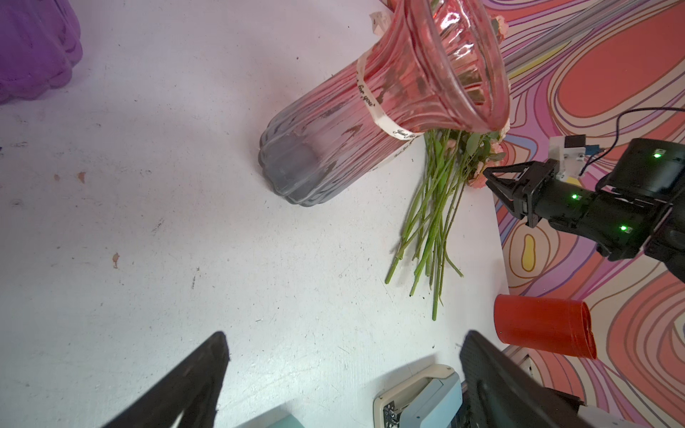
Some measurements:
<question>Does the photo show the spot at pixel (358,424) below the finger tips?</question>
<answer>Yes.</answer>
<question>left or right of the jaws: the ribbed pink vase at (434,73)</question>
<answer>Right, that's it.</answer>
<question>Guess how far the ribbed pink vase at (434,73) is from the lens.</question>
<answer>Somewhere near 11.1 centimetres.</answer>
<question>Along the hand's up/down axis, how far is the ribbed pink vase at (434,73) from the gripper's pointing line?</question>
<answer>Estimate: 9.1 centimetres up.</answer>
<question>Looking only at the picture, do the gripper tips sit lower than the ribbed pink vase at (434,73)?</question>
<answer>Yes.</answer>
